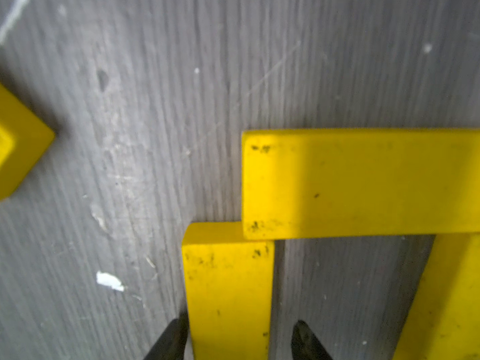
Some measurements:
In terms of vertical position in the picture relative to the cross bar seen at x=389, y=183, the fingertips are further down.
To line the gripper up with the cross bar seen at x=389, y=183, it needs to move 3.9cm to the right.
